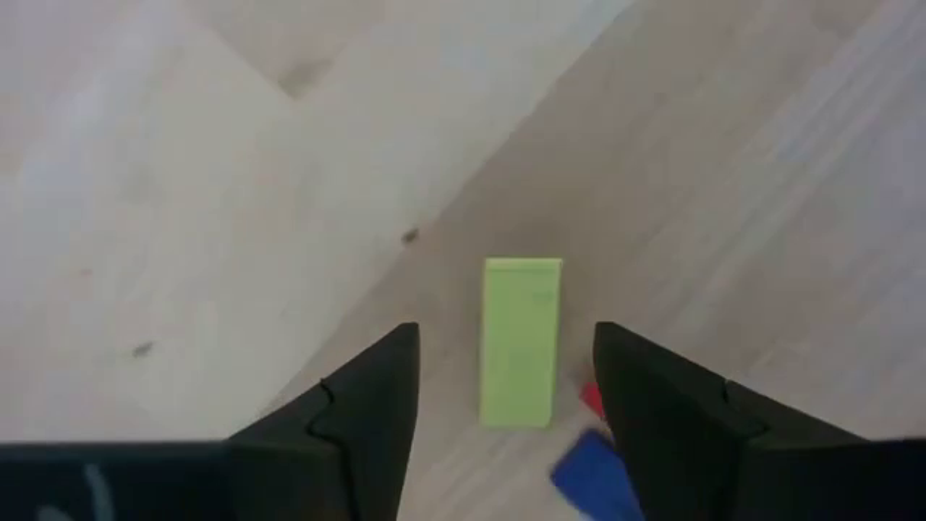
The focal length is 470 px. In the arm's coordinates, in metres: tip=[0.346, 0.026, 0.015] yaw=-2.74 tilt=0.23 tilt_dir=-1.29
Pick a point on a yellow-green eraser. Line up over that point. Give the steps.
Yellow-green eraser: at (523, 343)
Where the gripper would land: (501, 325)
Error right in the image ≈ 0.006 m
Error up in the image ≈ -0.006 m
Image right, in the arm's axes = (cos(yaw), sin(yaw)) = (cos(-2.74), sin(-2.74)) = (-0.920, -0.391)
Image up, in the arm's axes = (-sin(yaw), cos(yaw)) = (0.391, -0.920)
Move = error right · image right + error up · image up = 0.006 · (-0.920, -0.391) + (-0.006) · (0.391, -0.920) = (-0.008, 0.003) m
New position = tip + move = (0.346, 0.026) + (-0.008, 0.003) = (0.338, 0.029) m
Length of the move = √((-0.008)² + 0.003²) = 0.009 m
Already lined up (within 0.02 m)? 0.009 < 0.02, so yes
